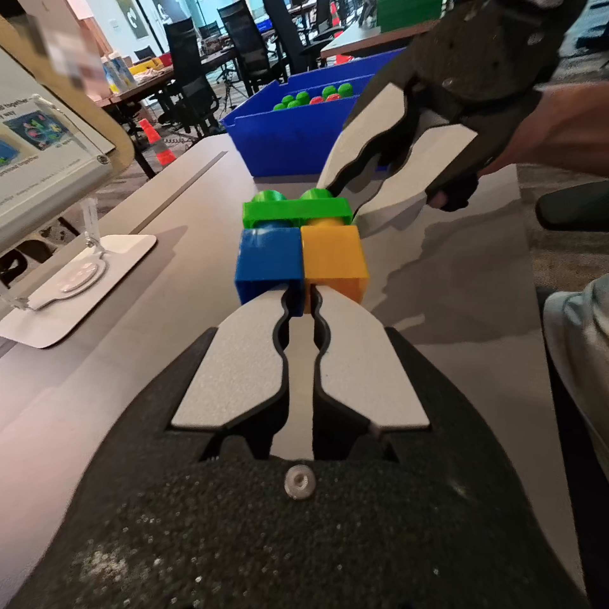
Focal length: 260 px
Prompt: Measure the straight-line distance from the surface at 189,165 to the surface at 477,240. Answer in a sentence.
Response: The 3D distance between the surface at 189,165 and the surface at 477,240 comes to 68.4 centimeters.

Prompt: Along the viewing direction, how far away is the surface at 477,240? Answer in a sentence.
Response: In this image, the depth of the surface at 477,240 is roughly 26.2 centimeters.

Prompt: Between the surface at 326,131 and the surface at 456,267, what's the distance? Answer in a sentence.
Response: A straight line from the surface at 326,131 to the surface at 456,267 would be 28.0 centimeters long.

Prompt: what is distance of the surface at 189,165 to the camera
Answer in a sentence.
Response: The surface at 189,165 appears at a camera distance of 65.8 centimeters.

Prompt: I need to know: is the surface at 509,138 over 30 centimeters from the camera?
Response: no

